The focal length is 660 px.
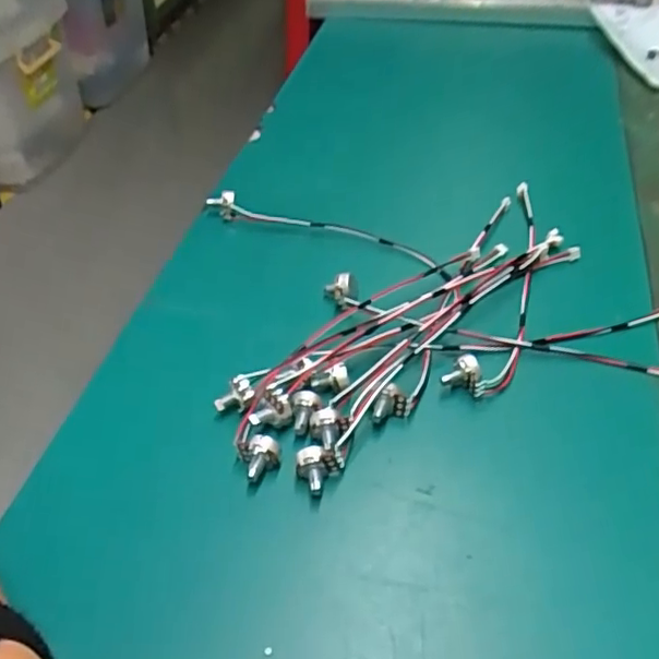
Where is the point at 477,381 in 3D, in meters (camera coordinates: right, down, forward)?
(0.076, 0.027, 0.342)

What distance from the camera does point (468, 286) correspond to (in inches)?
15.34

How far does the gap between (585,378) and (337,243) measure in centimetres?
17.4

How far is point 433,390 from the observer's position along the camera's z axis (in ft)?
1.161

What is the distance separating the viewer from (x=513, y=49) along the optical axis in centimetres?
67.5

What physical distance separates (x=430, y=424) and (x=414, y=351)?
0.041 meters

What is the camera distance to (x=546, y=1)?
26.94 inches

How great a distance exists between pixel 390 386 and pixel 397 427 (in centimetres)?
2.1

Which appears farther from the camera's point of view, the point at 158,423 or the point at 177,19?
the point at 177,19

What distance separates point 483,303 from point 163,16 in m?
1.816

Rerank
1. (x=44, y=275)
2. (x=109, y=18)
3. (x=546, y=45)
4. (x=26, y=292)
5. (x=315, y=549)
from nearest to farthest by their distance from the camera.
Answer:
(x=315, y=549) < (x=546, y=45) < (x=26, y=292) < (x=44, y=275) < (x=109, y=18)

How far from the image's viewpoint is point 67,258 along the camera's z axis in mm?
1836

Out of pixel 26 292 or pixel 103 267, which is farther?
pixel 103 267

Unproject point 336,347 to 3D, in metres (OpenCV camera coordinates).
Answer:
(0.004, 0.010, 0.351)

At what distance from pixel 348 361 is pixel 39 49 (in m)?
1.614

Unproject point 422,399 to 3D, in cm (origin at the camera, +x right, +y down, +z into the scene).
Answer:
(4.9, 3.7, 34.8)

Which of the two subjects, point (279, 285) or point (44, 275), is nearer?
point (279, 285)

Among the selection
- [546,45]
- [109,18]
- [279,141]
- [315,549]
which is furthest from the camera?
[109,18]

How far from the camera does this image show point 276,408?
0.331m

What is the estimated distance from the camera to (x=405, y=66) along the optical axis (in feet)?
2.404

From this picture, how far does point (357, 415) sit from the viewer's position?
12.80 inches

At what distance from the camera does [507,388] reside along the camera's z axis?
1.148 feet

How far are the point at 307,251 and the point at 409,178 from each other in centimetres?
44.1
